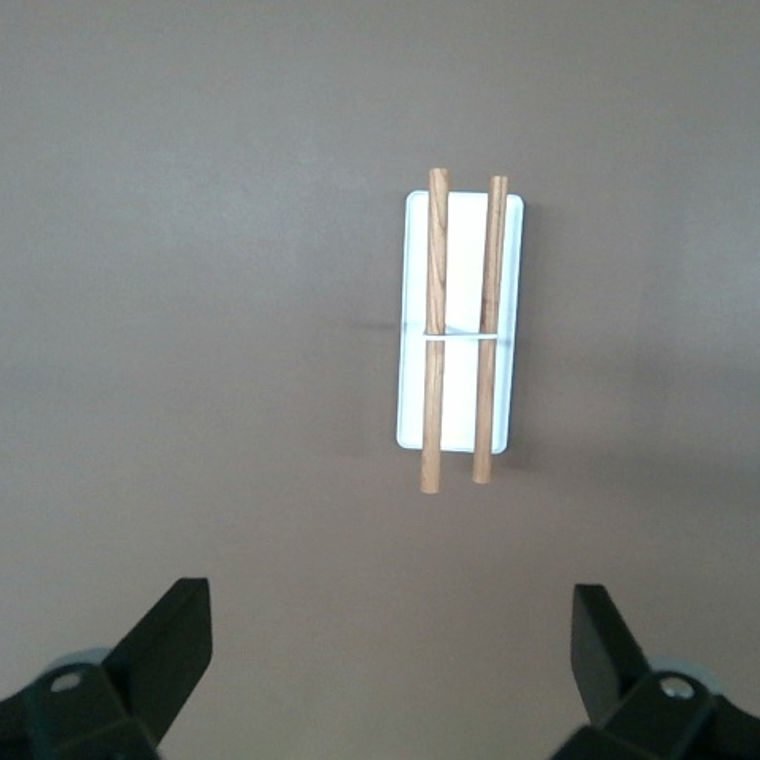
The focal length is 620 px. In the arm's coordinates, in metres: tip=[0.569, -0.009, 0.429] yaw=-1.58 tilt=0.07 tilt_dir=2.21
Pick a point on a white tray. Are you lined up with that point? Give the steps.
White tray: pixel (466, 206)
Going straight down, the gripper lands at: (440, 416)
Error right in the picture ≈ 0.021 m
Error up in the picture ≈ 0.171 m
Picture right, in the arm's axes = (cos(yaw), sin(yaw)) = (cos(-1.58), sin(-1.58)) = (-0.009, -1.000)
Picture up, in the arm's axes = (-sin(yaw), cos(yaw)) = (1.000, -0.009)
Move = error right × picture right + error up × picture up = 0.021 × (-0.009, -1.000) + 0.171 × (1.000, -0.009) = (0.171, -0.023) m
Target = tip + move = (0.569, -0.009) + (0.171, -0.023) = (0.740, -0.032) m
Length of the move = √(0.171² + (-0.023)²) = 0.173 m
Lined up (within 0.02 m)? 0.173 ≥ 0.02, so no
